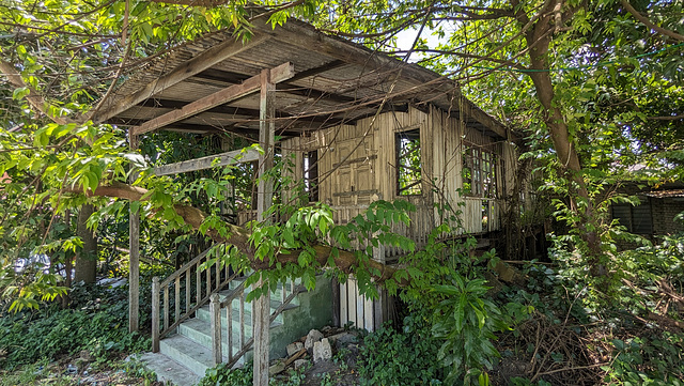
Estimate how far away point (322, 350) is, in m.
4.520
